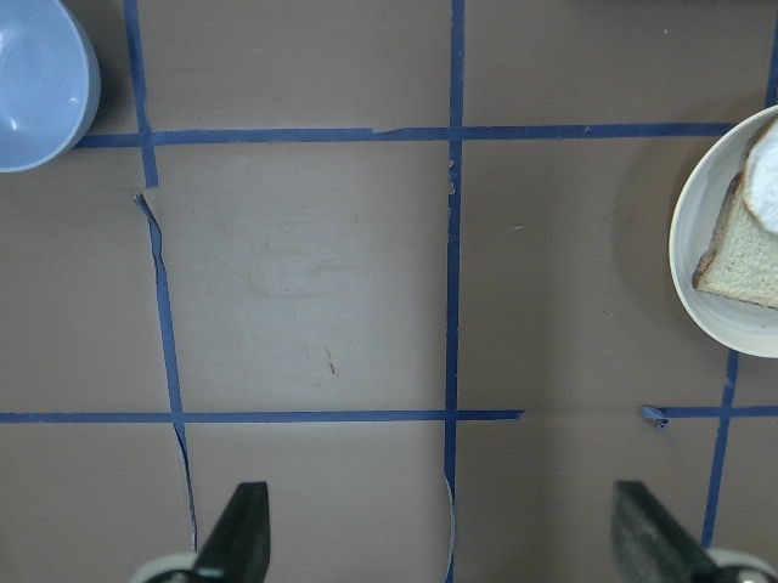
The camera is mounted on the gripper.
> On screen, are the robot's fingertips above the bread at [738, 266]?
No.
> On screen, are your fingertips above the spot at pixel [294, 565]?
Yes.
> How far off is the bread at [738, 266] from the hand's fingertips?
It measures 38.8 cm.
